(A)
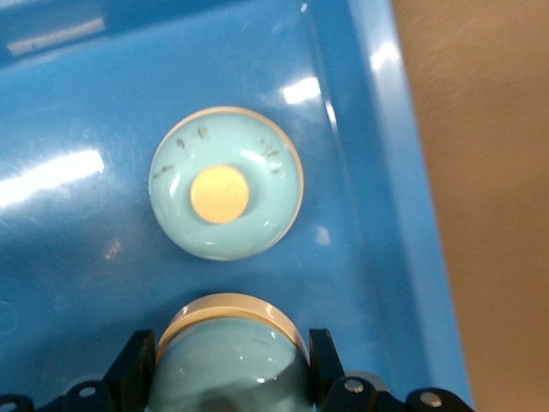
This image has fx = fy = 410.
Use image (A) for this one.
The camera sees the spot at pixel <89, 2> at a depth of 6 in.
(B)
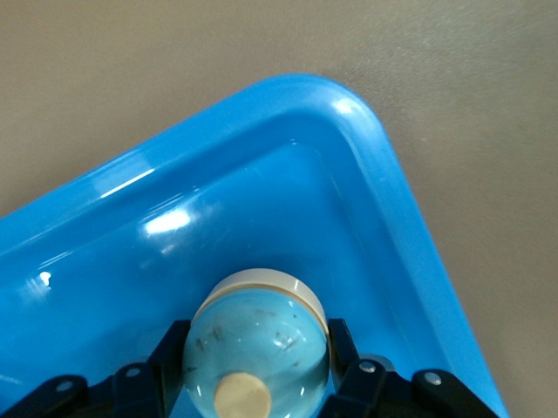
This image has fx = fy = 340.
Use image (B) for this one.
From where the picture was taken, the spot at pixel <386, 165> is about 5 in away.
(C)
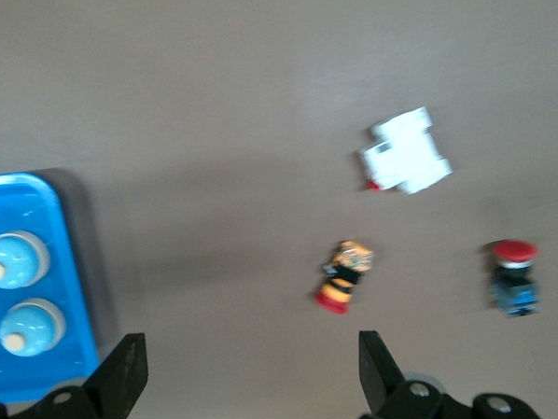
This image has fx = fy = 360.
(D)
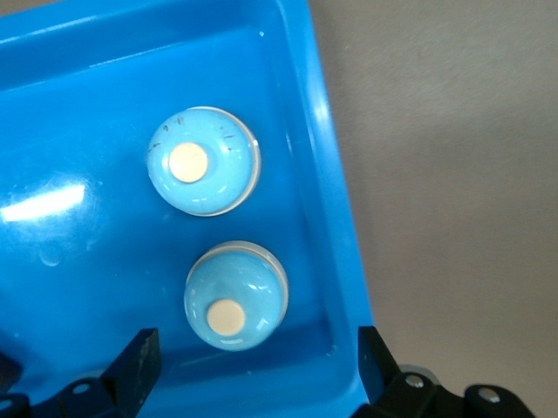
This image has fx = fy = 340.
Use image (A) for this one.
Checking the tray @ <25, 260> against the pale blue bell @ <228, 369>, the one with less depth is the pale blue bell.
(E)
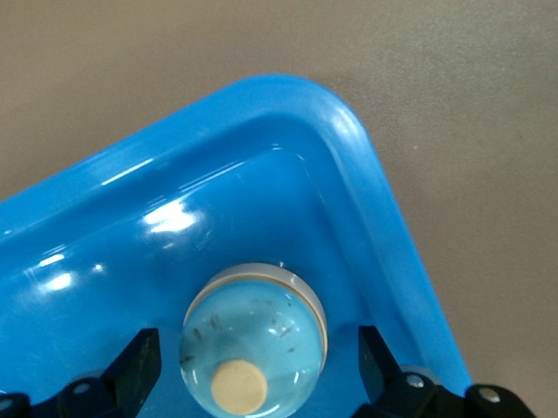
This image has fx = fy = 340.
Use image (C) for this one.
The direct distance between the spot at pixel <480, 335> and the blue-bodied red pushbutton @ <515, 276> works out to 4 in.
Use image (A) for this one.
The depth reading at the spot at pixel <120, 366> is 5 in.
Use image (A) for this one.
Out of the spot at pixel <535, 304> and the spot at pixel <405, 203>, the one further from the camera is the spot at pixel <535, 304>.
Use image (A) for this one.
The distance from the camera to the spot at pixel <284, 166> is 6 in.
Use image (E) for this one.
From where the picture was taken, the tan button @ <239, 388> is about 5 in away.
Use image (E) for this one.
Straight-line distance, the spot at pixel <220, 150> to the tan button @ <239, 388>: 3 in.
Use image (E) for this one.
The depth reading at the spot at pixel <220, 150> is 5 in.
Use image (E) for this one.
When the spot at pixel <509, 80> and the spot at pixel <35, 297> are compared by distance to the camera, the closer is the spot at pixel <509, 80>.
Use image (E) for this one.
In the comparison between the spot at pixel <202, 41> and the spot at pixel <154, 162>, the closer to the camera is the spot at pixel <154, 162>.
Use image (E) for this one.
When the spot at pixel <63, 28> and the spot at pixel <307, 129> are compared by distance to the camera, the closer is the spot at pixel <307, 129>.
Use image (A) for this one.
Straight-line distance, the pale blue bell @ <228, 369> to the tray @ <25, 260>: 5 in.
